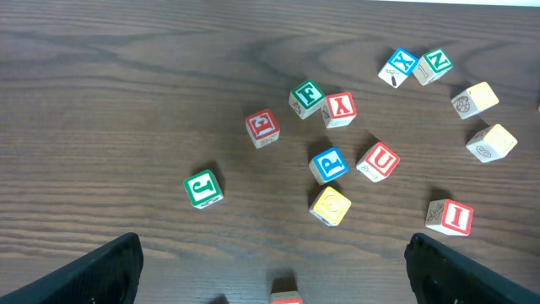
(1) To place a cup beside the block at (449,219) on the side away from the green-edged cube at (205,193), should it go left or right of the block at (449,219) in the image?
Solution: right
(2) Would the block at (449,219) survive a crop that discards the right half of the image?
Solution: no
